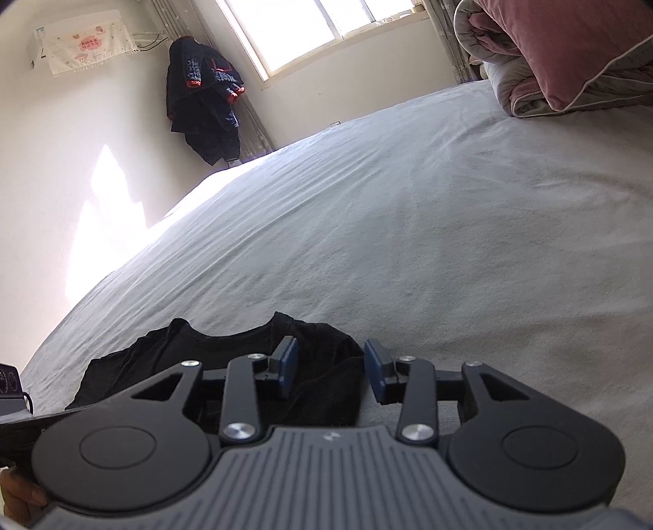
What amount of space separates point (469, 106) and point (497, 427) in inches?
29.27

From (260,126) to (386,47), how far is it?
1.21 metres

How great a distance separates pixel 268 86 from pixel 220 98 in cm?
42.0

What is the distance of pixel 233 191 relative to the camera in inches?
37.06

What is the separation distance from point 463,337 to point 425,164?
1.038 ft

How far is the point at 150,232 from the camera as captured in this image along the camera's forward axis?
1.22 metres

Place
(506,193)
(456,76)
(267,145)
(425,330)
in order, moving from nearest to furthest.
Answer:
(425,330), (506,193), (456,76), (267,145)

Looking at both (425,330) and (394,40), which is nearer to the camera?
(425,330)

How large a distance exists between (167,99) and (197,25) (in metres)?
0.74

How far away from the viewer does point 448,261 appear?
0.23 m

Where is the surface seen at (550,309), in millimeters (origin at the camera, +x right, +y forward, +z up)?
(131, 144, -23)

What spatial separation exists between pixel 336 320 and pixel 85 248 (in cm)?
191.9

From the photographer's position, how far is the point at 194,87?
1.80 meters

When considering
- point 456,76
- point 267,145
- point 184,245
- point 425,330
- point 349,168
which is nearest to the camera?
point 425,330

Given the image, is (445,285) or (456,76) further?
(456,76)

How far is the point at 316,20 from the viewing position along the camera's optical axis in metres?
1.71

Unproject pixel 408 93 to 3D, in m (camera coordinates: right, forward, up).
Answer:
(0.547, 1.783, 1.221)

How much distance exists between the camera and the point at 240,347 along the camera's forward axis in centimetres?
25.8

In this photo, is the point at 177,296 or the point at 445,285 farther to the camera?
the point at 177,296

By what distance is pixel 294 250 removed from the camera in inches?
14.73

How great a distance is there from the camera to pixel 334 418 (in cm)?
15.1

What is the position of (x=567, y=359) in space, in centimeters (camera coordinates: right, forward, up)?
(12.3, 11.6, -4.6)

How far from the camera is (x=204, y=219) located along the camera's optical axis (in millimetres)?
804
